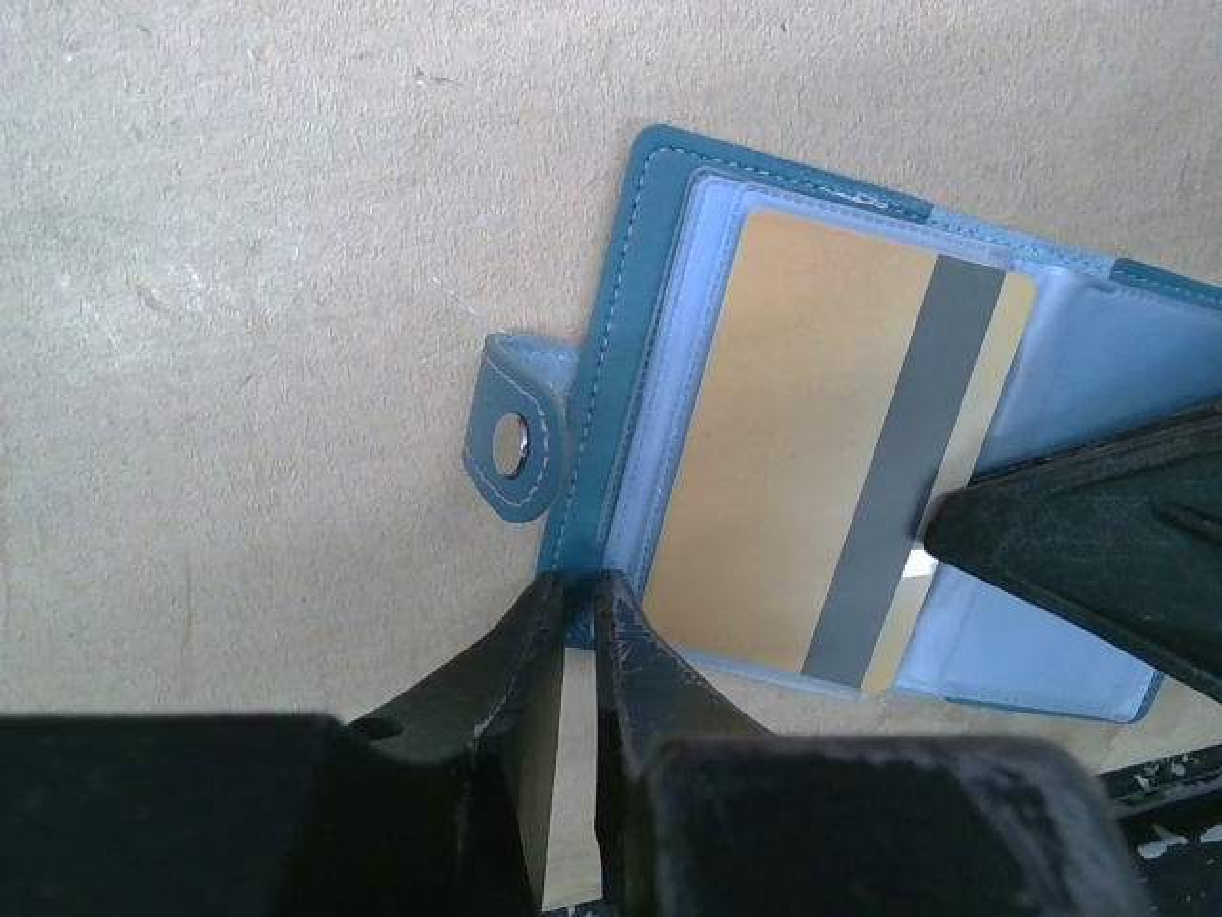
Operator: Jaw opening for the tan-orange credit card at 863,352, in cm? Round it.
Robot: About 5 centimetres
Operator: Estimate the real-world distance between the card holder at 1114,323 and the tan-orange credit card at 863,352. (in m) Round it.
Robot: About 0.06 metres
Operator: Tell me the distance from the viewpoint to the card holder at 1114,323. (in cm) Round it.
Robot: About 15 centimetres
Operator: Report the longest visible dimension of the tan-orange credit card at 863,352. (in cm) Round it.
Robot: About 9 centimetres
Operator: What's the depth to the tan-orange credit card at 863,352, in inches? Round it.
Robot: About 5 inches
